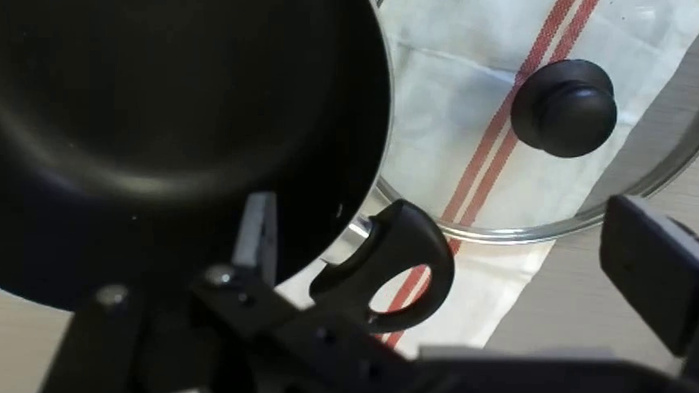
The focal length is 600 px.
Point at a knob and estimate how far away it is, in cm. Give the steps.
Location: (571, 111)
Opposite edges: (563, 59), (563, 158)
Apparent span = 158 - 59 = 99 px
True span ≈ 5.7 cm
Distance = focal length · true span / apparent span = 600 · 5.7 / 99 = 34.5 cm
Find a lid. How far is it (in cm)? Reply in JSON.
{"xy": [518, 38], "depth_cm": 36.6}
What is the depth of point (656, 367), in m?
0.544
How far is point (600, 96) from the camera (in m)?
0.333
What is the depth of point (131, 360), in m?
0.092
